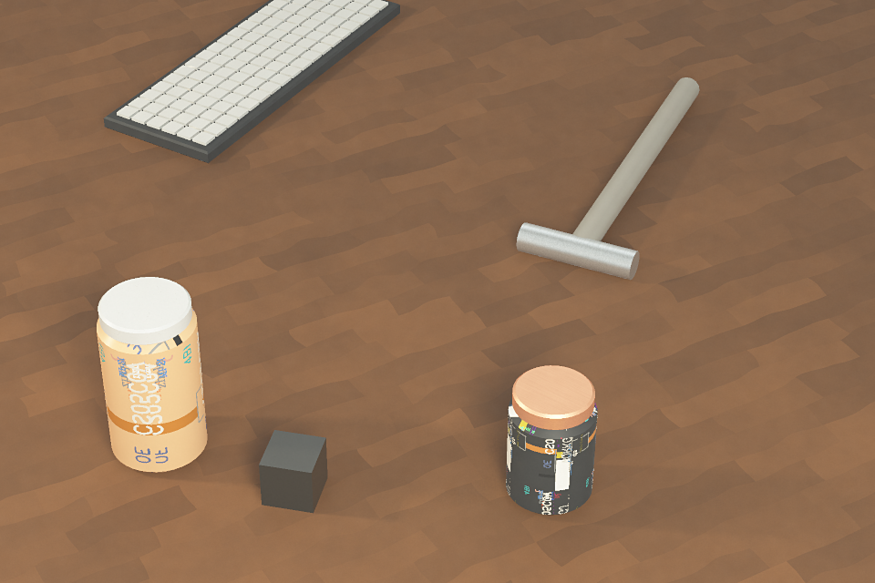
Question: Please report the distance between the lens and the cube @ (293, 471). (Unit: metres) Digits only.
Answer: 1.5

Question: What's the distance from my viewpoint to the hammer @ (612, 199) (metres)? Digits only.
Answer: 1.8

Question: is the jar @ (551, 440) closer than 3 meters to the camera
True or false?
Answer: True.

Question: depth of the keyboard @ (247, 74)
(Unit: metres) Digits only.
Answer: 2.0

Question: What's the spatial distance between the hammer @ (612, 199) and the cube @ (293, 471) (metres)? Digits only.
Answer: 0.5

Question: What's the range from the camera to the spot at (152, 352) (metres)? Digits only.
Answer: 1.5

Question: how far is it the jar @ (551, 440) to the keyboard @ (247, 74)
(Unit: metres) Digits only.
Answer: 0.7

